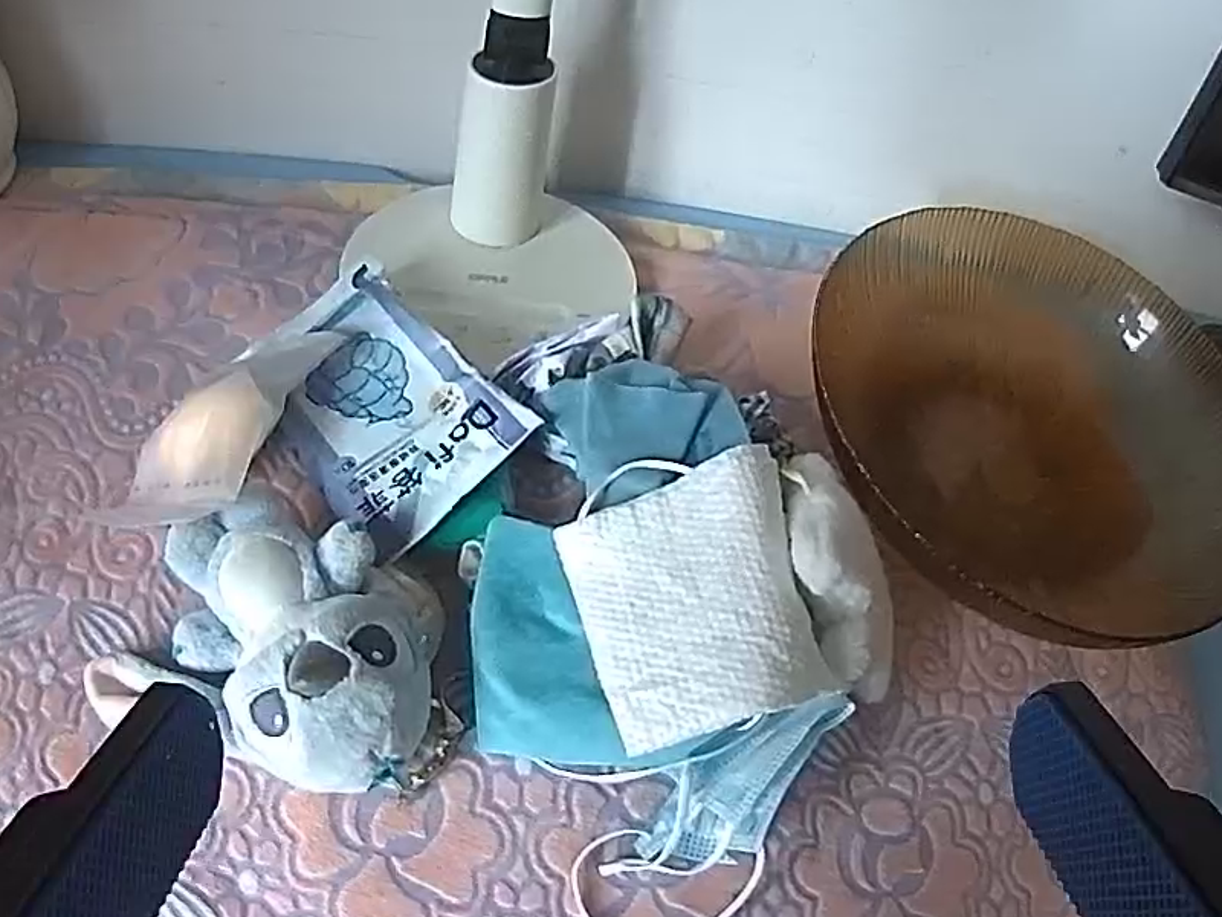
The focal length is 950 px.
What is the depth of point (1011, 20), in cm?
46.3
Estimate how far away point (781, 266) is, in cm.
55.2
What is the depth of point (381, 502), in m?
0.371
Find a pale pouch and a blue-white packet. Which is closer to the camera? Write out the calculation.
Pale pouch: at (688, 602), depth: about 32.7 cm
Blue-white packet: at (399, 430), depth: about 39.2 cm
Depths: 32.7 < 39.2
Closer to the camera: pale pouch
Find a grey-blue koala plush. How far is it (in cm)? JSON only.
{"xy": [306, 644], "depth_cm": 30.6}
